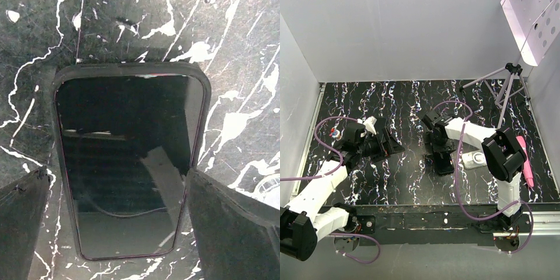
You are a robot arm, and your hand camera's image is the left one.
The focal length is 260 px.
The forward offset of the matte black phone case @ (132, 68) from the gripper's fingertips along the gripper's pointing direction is 1.9 centimeters.
